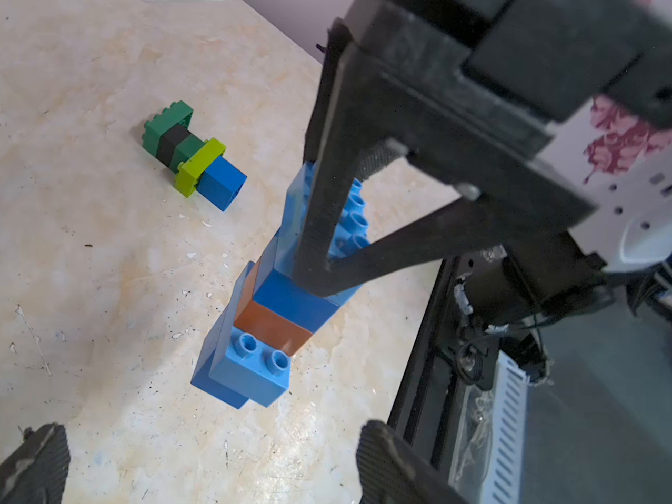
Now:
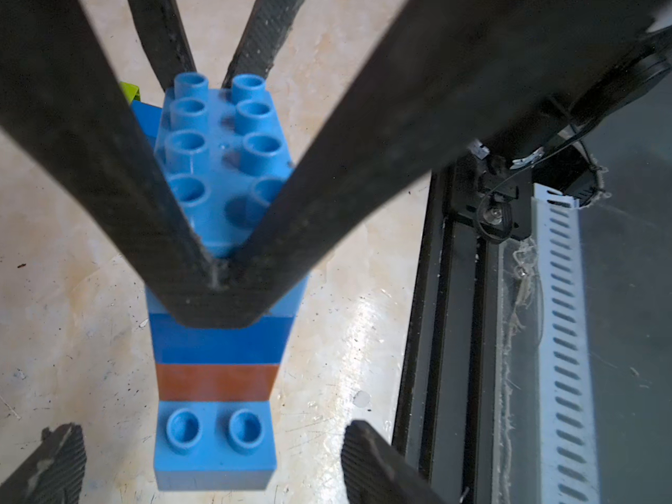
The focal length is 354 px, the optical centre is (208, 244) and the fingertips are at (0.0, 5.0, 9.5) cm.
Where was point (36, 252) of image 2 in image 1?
[103, 240]
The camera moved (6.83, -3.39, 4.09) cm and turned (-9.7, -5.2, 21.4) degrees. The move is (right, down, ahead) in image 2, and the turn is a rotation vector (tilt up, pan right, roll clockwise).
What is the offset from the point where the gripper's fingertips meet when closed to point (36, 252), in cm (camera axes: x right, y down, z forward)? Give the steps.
In image 1: (103, 240)
Lens distortion: small
Corrected for the turn = (103, 240) rotated by (9.7, 5.2, -21.4) degrees = (131, 214)
Shift in x = 131 − 36 = 95 px
Pixels from centre = 131 − 208 = -77 px
Depth = (focal length × move right − pixels from centre × move ahead) / shift = (354 × 6.83 − (-77) × 4.09) / 95 = (2417.82 − (-314.93)) / 95 = 2732.75 / 95 = 28.8 cm
Right of the camera = (x − centre x) × depth / focal length = (36 − 208) × 28.8 / 354 = -14.0 cm
Down from the camera = (y − centre y) × depth / focal length = (252 − 244) × 28.8 / 354 = 0.7 cm
From the fingertips = (right, down, depth) − fingertips = (-14.0, 0.7, 28.8) − (0.0, 5.0, 9.5) = (-14.0, -4.3, 19.3) cm
Would closing now pinch that exact spot? no
